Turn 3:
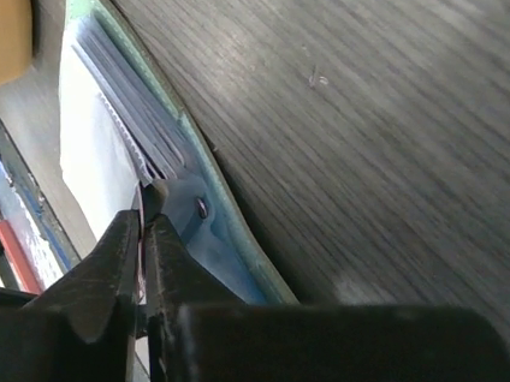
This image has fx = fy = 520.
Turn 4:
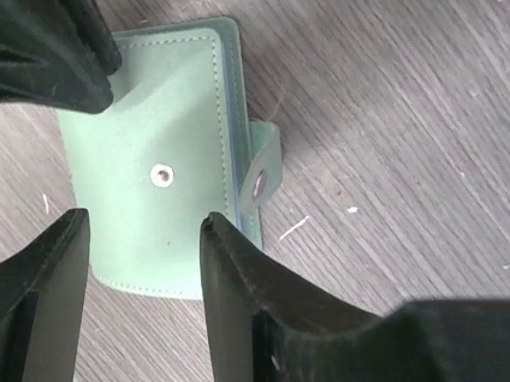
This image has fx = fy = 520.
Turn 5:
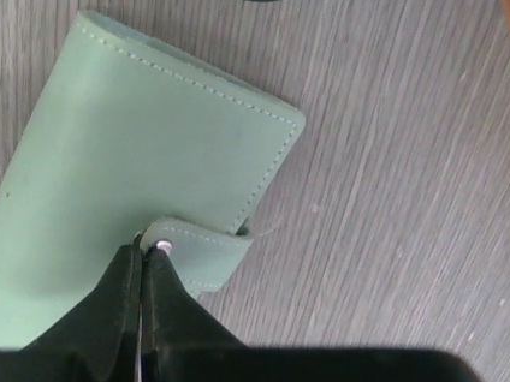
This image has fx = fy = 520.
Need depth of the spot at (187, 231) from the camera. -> 14.8 cm.
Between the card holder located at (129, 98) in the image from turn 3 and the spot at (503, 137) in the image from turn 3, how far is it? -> 9.8 cm.
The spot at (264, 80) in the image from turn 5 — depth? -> 16.3 cm.
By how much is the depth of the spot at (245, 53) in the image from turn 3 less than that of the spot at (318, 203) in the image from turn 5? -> 9.4 cm.
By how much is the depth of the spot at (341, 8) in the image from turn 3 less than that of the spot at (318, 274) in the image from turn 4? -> 15.6 cm.
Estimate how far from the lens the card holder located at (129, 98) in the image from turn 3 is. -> 14.3 cm.
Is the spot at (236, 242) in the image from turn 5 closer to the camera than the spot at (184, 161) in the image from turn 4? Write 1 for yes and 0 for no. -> 1
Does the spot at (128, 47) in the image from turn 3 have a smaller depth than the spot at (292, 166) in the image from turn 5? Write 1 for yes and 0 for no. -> 1
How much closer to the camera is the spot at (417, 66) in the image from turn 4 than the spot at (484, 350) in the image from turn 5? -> 9.8 cm.
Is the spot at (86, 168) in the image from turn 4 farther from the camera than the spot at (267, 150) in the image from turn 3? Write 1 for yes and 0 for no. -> 1
